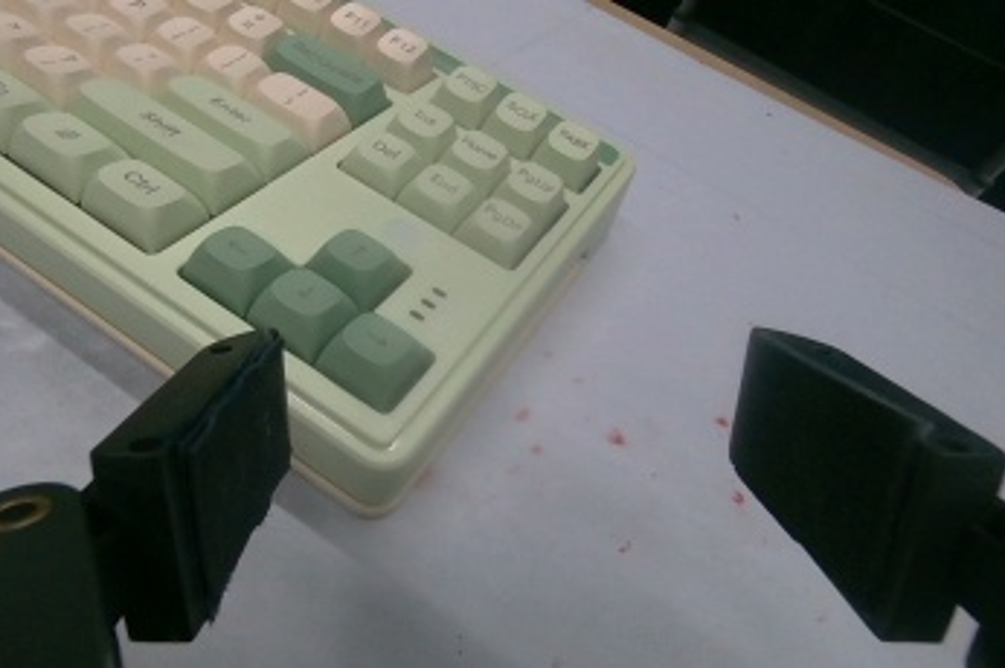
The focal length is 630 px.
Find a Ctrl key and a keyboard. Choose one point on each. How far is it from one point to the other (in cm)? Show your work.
Ctrl key: at (135, 198), depth ≈ 14.0 cm
Keyboard: at (242, 167), depth ≈ 15.7 cm
Difference across the image ≈ 2.2 cm
Depth difference = 15.7 - 14.0 = 1.7 cm
Total distance = √(difference across the image² + depth difference²) = √(2.2² + 1.7²) = 2.8 cm
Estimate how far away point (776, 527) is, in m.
0.173
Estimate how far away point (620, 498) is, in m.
0.164
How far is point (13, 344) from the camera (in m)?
0.141
